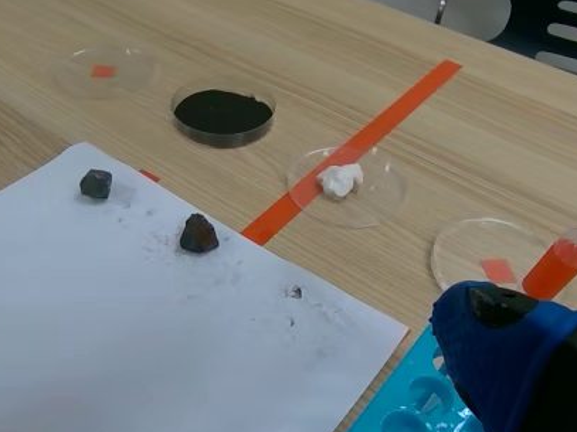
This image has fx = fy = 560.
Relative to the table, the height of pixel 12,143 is 0.000 m.
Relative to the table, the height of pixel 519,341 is 0.207 m.
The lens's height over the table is 0.281 m.
